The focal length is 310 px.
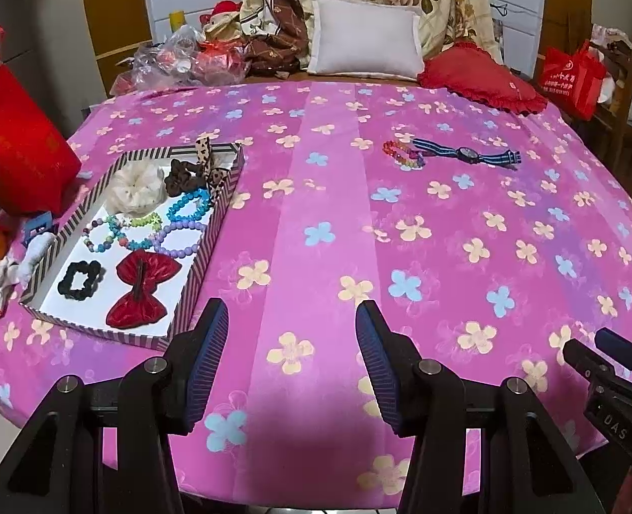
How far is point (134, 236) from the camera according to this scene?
0.359 m

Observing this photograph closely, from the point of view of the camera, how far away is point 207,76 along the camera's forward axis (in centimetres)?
82.4

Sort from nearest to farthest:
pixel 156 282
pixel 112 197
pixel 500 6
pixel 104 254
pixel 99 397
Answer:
1. pixel 99 397
2. pixel 156 282
3. pixel 104 254
4. pixel 112 197
5. pixel 500 6

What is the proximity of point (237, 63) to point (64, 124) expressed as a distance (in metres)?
1.226

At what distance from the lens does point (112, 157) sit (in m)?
0.511

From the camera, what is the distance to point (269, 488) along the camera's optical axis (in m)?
0.188

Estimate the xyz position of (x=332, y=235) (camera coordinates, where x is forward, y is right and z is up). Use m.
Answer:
(0.366, 0.020, 0.025)

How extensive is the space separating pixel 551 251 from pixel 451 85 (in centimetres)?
64.4

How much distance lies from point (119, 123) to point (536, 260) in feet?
2.900

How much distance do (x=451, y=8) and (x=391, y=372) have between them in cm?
127.6

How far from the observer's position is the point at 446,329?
0.282 m

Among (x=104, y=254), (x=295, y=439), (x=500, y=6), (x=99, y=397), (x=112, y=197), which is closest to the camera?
(x=99, y=397)

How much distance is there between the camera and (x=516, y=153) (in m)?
0.456

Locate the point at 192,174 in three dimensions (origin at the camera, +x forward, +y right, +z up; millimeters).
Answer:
(418, -181, 120)

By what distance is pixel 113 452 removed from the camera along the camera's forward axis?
0.188 meters

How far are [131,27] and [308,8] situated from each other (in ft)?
2.597

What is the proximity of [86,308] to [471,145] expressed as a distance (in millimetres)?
687

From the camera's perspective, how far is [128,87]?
32.22 inches

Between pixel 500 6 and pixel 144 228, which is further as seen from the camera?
pixel 500 6

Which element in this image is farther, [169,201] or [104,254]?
[169,201]

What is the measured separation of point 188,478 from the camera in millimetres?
187

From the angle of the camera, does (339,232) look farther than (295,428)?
Yes

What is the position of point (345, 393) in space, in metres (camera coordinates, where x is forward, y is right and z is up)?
(0.244, 0.027, -0.115)
